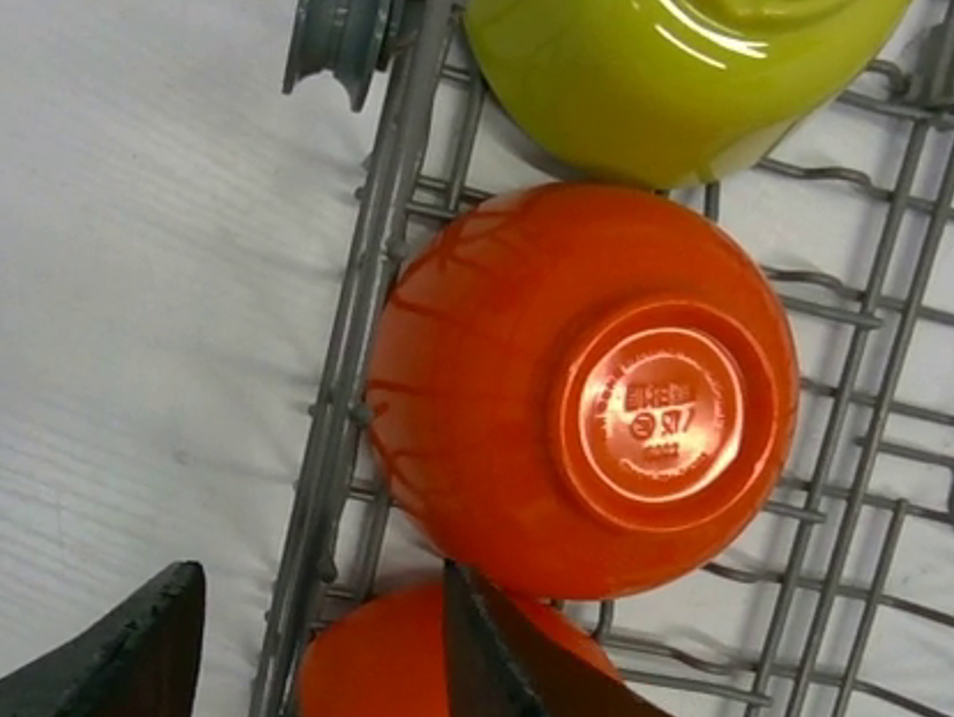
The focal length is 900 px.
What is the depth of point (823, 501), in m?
0.266
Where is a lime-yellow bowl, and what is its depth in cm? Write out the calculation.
Location: (676, 17)
Edges: (473, 51), (879, 51)
Span in the image = 879 - 473 = 406 px
Real span ~ 8.9 cm
Depth = focal length * real span / span in the image = 900 * 8.9 / 406 = 19.7 cm
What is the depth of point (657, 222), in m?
0.195
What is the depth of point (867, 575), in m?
0.272
